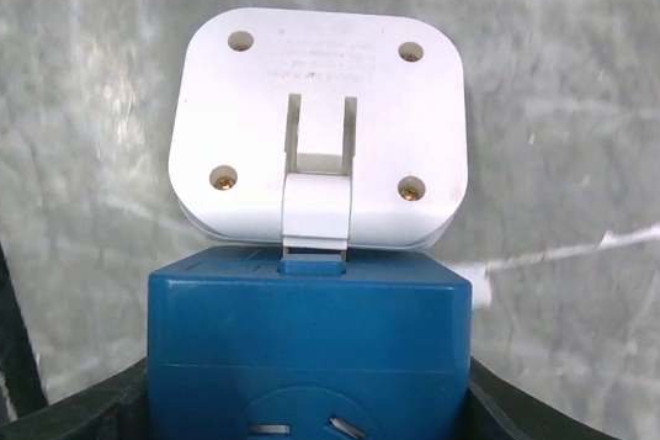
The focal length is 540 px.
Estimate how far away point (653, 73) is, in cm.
14.7
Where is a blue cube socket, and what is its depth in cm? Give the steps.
Position in the image: (309, 346)
Opposite edges: (152, 411), (461, 411)
Apparent span = 461 - 152 = 309 px
Actual span ≈ 5.5 cm
Distance = focal length × actual span / apparent span = 540 × 5.5 / 309 = 9.6 cm
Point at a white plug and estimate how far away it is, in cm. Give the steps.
Position in the image: (320, 138)
Opposite edges: (175, 121), (466, 139)
Apparent span = √((466 - 175)² + (139 - 121)²) = 292 px
Actual span ≈ 6.4 cm
Distance = focal length × actual span / apparent span = 540 × 6.4 / 292 = 11.8 cm
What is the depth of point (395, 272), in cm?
10.3
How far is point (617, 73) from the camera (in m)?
0.146
